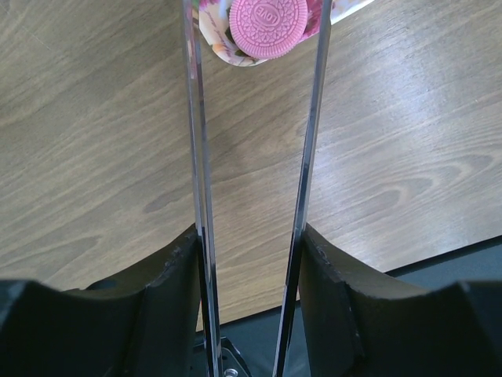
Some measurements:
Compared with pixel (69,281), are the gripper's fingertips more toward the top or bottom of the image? top
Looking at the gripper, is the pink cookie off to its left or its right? right
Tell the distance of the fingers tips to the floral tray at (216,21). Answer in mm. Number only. 126
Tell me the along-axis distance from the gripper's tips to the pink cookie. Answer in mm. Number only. 97
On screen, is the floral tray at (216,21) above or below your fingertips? above
